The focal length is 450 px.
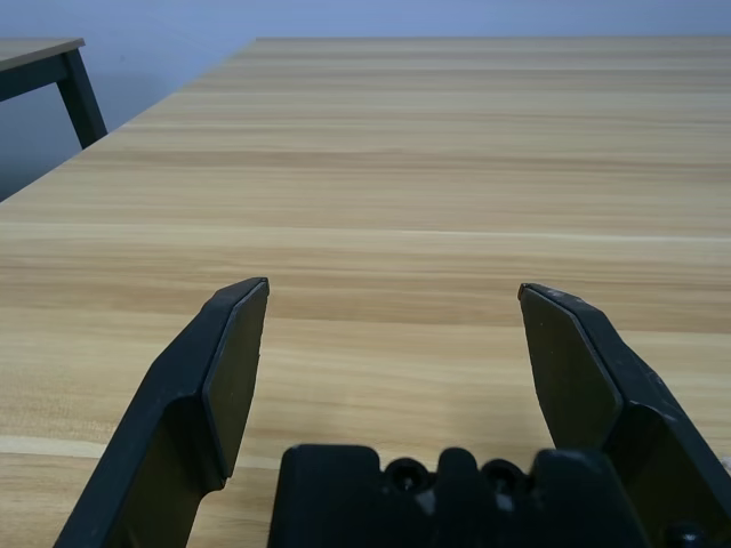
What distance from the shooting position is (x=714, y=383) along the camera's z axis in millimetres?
182

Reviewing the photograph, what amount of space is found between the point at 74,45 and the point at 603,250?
1.028m

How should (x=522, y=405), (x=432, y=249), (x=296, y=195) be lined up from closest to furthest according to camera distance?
(x=522, y=405) → (x=432, y=249) → (x=296, y=195)

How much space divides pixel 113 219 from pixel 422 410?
25.2 centimetres

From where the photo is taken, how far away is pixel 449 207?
31.5 cm

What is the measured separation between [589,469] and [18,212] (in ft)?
1.257

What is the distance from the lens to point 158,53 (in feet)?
3.447

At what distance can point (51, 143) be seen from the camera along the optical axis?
4.455ft

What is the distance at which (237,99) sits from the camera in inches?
22.14

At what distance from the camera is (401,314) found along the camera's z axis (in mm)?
221

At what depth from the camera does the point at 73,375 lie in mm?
190

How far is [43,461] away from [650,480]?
181 mm

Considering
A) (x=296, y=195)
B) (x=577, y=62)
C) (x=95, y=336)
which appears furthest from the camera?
(x=577, y=62)

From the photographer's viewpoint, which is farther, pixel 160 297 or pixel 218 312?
pixel 160 297

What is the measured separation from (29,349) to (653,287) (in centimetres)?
30.7

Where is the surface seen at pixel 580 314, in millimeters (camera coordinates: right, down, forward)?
(46, 8, 96)

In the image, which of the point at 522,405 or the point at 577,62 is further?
the point at 577,62

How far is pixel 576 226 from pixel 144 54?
112.8 centimetres

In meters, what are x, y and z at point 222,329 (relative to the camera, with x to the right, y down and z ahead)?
(-0.029, 0.011, 0.092)

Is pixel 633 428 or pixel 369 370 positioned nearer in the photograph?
pixel 633 428

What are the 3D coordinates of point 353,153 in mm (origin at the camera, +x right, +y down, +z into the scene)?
(-11, -111, 404)

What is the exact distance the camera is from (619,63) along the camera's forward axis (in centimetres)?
67.4

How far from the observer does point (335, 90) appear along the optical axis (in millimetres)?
591
